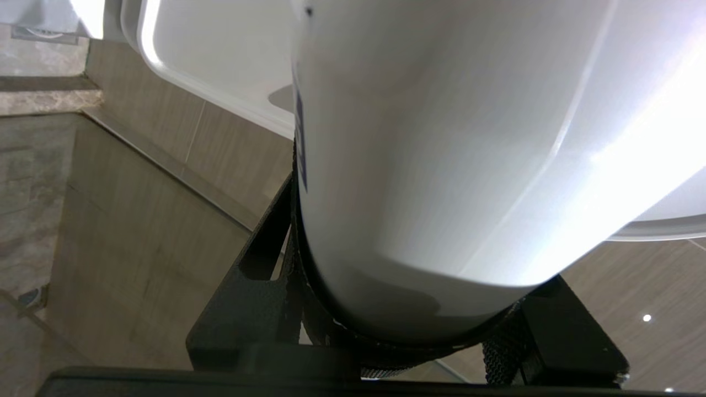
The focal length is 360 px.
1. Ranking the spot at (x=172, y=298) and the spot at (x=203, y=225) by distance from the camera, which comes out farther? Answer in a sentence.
The spot at (x=172, y=298), it's more distant.
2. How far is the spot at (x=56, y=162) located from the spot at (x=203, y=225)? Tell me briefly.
Best guess: 33.7 cm.
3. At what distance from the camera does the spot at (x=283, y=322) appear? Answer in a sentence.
I'd estimate 7.2 cm.
